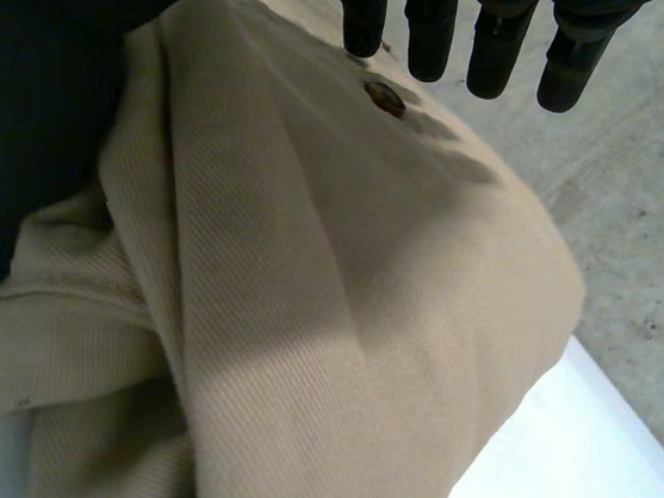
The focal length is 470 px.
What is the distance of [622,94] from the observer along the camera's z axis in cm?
57.8

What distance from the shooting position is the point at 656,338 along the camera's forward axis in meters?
0.537

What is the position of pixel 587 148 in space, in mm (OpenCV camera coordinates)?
(328, -130, 596)

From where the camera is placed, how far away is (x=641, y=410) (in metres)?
0.538

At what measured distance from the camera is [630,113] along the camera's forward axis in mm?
572

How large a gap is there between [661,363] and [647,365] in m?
0.013

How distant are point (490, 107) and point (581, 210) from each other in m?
0.195

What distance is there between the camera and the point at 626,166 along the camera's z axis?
57.0 cm

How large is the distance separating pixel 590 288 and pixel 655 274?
0.071 metres

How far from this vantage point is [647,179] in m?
0.556

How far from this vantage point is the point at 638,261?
0.554 m

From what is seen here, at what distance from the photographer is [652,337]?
21.23 inches

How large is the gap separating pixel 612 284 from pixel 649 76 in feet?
0.845

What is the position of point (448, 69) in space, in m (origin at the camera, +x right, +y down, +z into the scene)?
(0.178, -0.272, 0.711)

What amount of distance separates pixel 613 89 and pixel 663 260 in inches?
8.73

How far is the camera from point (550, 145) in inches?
24.49

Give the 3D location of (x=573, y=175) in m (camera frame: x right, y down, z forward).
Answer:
(0.314, -0.095, 0.603)

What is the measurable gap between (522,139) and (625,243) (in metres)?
0.190
